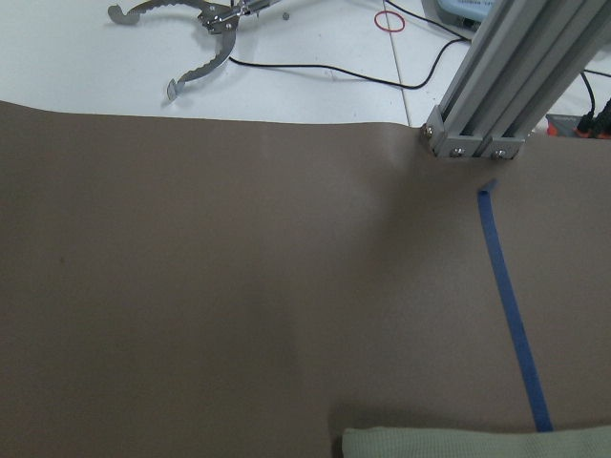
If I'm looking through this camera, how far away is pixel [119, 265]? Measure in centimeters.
about 26.6 cm
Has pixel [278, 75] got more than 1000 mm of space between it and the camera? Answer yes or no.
no
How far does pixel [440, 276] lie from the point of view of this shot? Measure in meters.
about 0.289 m
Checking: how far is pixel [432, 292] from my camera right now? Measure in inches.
about 11.1 in
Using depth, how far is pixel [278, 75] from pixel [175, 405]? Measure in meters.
about 0.388 m
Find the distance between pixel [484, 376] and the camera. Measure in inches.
about 10.3 in
